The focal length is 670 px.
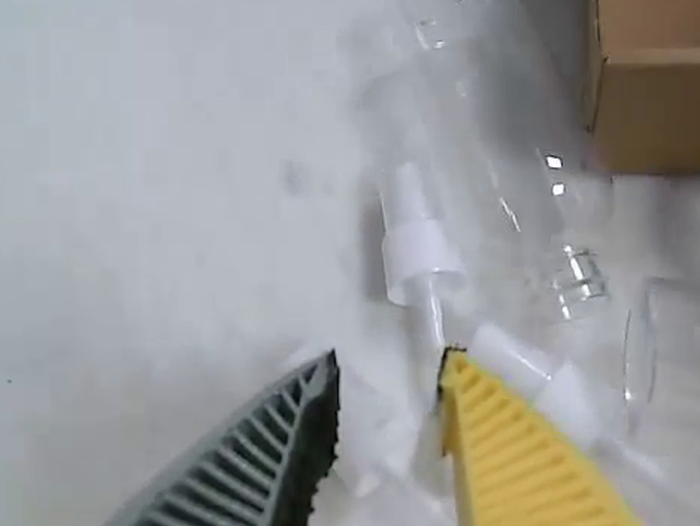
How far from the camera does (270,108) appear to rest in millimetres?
250

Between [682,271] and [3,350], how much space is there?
0.724ft

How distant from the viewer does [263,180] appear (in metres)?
0.238

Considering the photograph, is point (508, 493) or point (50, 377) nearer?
point (508, 493)

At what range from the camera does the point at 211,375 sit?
0.215 metres

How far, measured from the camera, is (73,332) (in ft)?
0.772

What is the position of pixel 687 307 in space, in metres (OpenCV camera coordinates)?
(0.091, 0.012, 0.178)

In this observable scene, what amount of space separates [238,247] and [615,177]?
124mm

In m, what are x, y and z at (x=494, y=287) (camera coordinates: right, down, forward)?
(0.042, 0.007, 0.195)

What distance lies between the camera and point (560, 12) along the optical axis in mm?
226

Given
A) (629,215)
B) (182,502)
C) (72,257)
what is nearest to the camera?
(182,502)

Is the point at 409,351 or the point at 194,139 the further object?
the point at 194,139

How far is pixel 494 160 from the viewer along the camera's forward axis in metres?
0.212

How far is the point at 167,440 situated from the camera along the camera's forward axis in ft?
0.686

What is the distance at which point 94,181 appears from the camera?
25.9 cm

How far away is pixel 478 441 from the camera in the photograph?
107 mm

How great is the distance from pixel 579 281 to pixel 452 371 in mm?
77

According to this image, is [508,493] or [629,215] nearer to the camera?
[508,493]

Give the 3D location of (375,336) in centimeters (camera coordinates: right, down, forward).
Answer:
(0.8, 2.2, 20.2)

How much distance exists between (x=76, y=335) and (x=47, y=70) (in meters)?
0.125

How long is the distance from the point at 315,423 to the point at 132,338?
0.430 feet

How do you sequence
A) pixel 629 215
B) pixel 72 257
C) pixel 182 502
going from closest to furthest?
pixel 182 502 → pixel 629 215 → pixel 72 257

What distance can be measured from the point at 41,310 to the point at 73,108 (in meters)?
0.086
